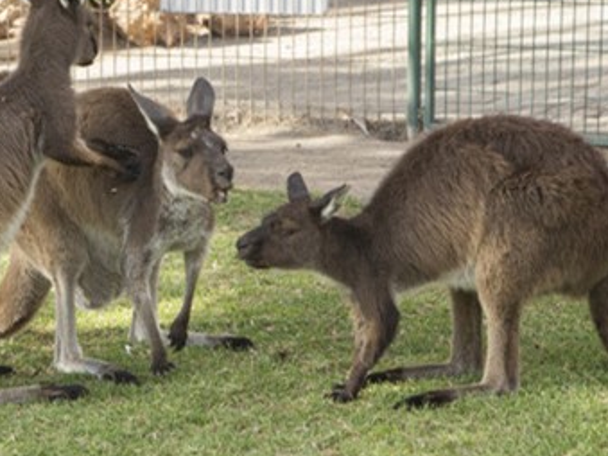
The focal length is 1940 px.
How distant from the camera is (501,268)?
5.35 meters

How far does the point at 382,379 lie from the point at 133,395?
733 mm

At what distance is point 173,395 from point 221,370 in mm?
358

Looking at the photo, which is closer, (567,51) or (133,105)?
(133,105)

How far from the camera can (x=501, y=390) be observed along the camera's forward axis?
5430mm

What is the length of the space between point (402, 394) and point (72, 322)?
112 cm

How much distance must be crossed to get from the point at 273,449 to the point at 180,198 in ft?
4.33

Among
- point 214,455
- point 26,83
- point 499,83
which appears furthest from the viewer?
point 499,83

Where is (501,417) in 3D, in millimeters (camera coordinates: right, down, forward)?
(526, 506, 5225)

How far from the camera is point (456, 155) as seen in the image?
5.57 metres

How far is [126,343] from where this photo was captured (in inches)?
256

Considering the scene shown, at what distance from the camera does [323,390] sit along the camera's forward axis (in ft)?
18.6

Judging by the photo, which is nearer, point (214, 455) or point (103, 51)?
point (214, 455)

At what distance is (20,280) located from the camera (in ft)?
20.7

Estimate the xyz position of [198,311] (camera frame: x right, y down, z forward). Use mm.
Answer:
(-380, 300, 6955)

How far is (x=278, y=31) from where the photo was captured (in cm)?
1262

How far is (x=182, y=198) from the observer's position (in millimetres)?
6102

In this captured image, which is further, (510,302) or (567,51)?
(567,51)

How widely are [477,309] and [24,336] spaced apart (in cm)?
170

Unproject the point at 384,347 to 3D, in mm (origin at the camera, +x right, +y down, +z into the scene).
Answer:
(228, 337, 5508)

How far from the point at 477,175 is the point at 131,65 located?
276 inches

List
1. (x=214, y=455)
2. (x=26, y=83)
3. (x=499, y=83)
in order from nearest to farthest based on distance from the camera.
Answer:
(x=214, y=455), (x=26, y=83), (x=499, y=83)

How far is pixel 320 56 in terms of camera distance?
1199 centimetres
